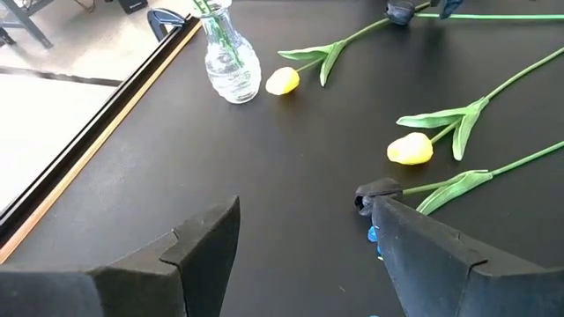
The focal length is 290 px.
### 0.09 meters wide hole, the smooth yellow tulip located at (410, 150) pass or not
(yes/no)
Yes.

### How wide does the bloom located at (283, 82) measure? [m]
~0.05 meters.

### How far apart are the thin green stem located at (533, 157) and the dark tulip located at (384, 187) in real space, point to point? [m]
~0.16 meters.

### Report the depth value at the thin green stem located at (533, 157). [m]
~0.28 meters.

